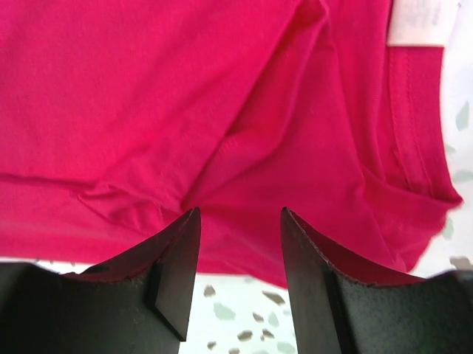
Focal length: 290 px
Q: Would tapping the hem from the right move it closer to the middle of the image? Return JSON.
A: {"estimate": "yes"}
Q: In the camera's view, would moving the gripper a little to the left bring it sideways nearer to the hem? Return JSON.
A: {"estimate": "no"}
